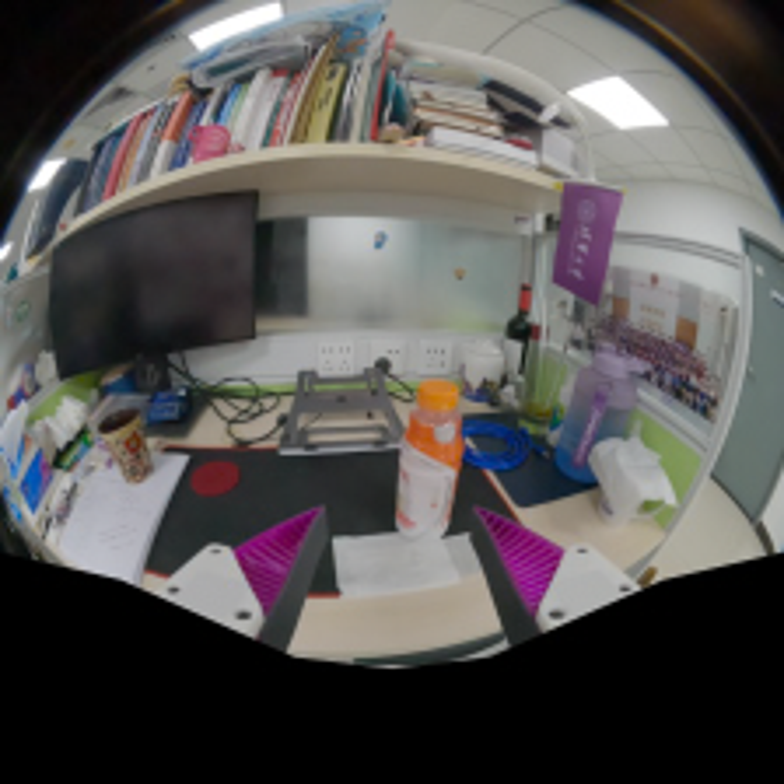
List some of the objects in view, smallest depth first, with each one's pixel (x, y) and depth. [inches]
- orange juice bottle: [432, 453], 10.9 in
- purple pennant flag: [589, 215], 12.3 in
- black desk mat: [355, 491], 16.5 in
- black desk mat: [537, 481], 17.3 in
- blue coiled cable: [519, 446], 20.8 in
- dark wine bottle: [516, 337], 26.5 in

